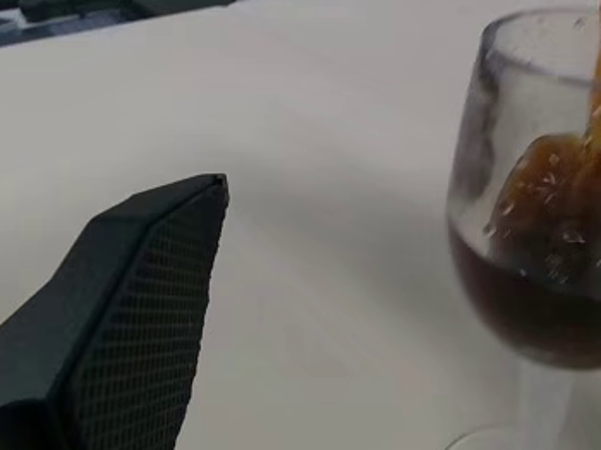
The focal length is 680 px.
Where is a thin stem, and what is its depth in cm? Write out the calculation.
Position in the image: (536, 438)
Opposite edges: (514, 437), (557, 444)
Span in pixels = sqrt((557 - 514)^2 + (444 - 437)^2) = 44 px
Physical span ≈ 1.4 cm
Depth = focal length * physical span / span in pixels = 680 * 1.4 / 44 = 21.6 cm
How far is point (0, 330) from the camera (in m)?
0.06
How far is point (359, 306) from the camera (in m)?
0.33
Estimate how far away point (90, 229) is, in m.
0.08
